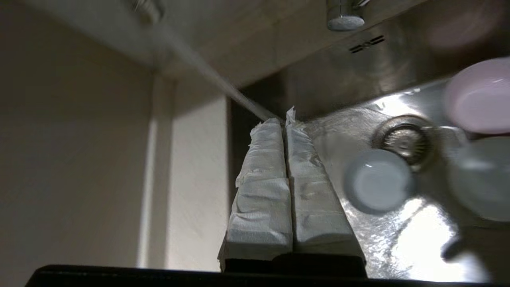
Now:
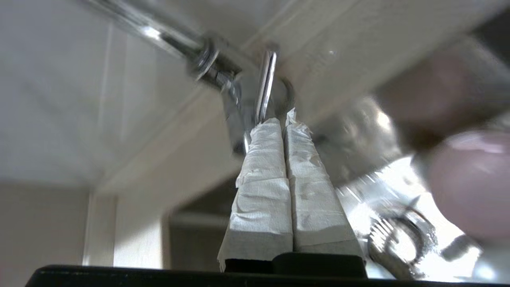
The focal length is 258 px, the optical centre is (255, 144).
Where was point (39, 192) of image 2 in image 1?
[119, 59]
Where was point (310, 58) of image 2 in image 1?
out of view
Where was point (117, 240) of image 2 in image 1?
[177, 115]
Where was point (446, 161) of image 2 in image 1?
[469, 82]
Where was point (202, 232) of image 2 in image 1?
[253, 116]
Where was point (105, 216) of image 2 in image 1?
[167, 94]
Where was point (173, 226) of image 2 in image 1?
[234, 103]
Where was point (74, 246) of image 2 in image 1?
[144, 111]
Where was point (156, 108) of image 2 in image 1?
out of view
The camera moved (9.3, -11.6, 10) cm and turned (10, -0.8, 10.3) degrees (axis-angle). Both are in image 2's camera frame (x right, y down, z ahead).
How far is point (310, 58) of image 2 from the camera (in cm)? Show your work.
Same point in image 1: out of view, so can't triangulate
Depth by eye ~ 29.6 cm
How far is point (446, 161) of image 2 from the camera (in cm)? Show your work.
Same point in image 1: (469, 82)
Lens distortion: small
Without the rotation = (469, 82) rotated by (-10, 0.8, -10.3) degrees = (457, 91)
Shift in y = 91 - 161 = -70 px
Pixels from centre = 91 - 144 = -53 px
Depth = (focal length * move down - pixels from centre * move ahead) / shift = (258 * (-11.6) - (-53) * 10) / (-70) = (-2992.8 - (-530)) / (-70) = -2462.8 / (-70) = 35.2 cm
